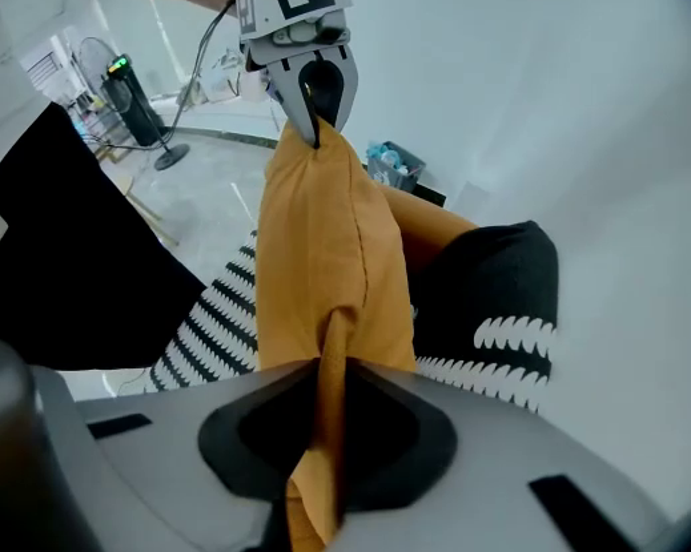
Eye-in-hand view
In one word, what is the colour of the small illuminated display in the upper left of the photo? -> Green
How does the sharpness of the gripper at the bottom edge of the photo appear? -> The gripper at the bottom edge appears soft and somewhat out of focus.
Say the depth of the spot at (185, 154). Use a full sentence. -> The distance from the camera to the spot at (185, 154) is 125.2 cm.
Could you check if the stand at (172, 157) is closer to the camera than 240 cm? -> yes
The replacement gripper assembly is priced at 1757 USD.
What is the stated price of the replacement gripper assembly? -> 1757 USD
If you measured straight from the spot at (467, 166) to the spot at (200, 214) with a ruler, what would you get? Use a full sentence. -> The straight-line distance between the spot at (467, 166) and the spot at (200, 214) is 160.1 cm.
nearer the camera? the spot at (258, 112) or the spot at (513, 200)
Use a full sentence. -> Weighing the spot at (258, 112) against the spot at (513, 200) for camera distance, the nearer is the spot at (513, 200).
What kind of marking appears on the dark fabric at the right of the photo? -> The dark fabric bears white bands with jagged, tooth-like edges.
